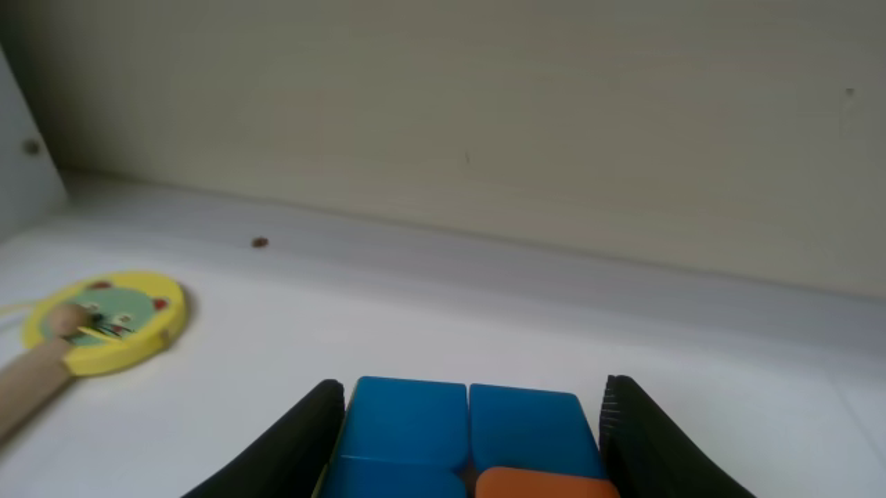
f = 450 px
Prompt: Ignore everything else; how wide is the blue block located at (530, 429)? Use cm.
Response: 2.3 cm.

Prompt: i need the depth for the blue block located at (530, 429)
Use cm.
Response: 8.7 cm.

